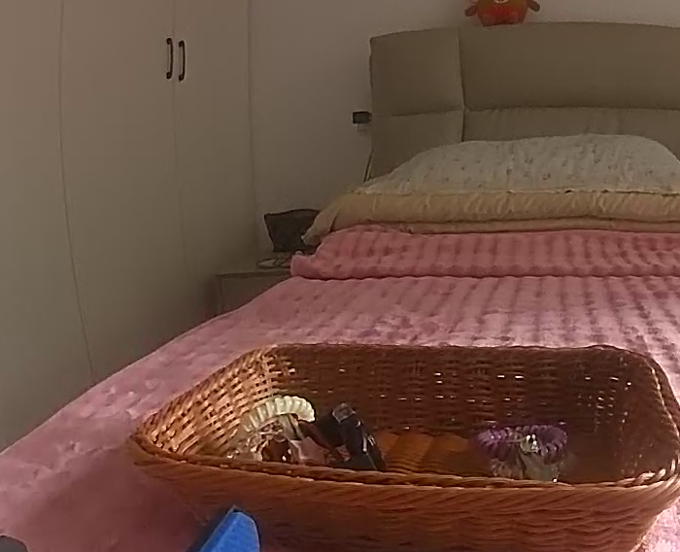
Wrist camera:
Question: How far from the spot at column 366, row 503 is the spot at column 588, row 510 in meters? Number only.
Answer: 0.09

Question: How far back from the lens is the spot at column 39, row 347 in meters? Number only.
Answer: 1.26

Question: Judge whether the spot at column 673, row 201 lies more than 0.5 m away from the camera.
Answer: Yes

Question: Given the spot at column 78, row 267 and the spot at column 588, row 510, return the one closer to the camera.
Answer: spot at column 588, row 510

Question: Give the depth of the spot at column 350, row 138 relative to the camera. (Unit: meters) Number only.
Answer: 2.04

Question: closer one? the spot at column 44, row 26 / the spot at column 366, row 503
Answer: spot at column 366, row 503

